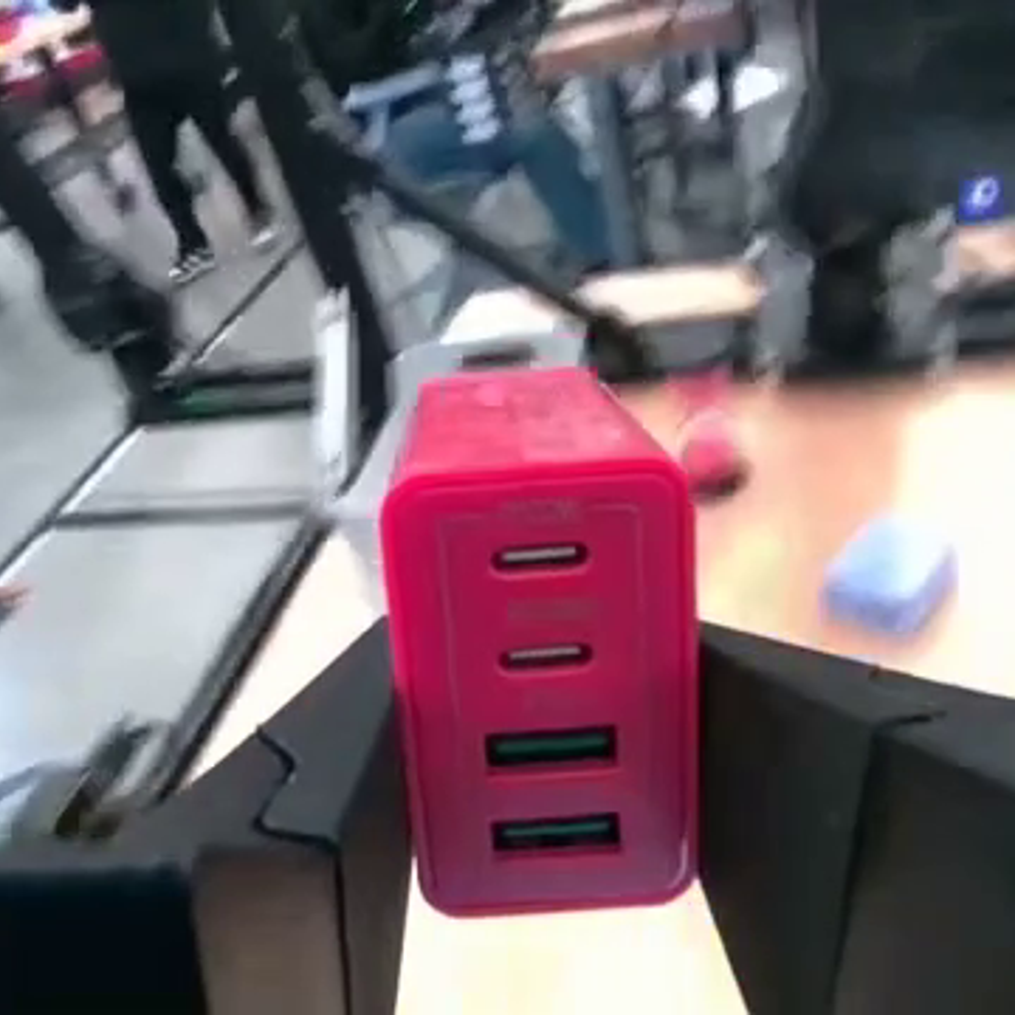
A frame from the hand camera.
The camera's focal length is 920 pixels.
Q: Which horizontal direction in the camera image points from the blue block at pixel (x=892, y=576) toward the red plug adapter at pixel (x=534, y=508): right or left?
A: left
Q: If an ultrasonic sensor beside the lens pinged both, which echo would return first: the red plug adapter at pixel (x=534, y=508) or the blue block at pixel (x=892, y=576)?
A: the red plug adapter
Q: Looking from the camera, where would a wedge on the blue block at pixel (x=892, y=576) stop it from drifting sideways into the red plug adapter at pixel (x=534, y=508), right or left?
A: left
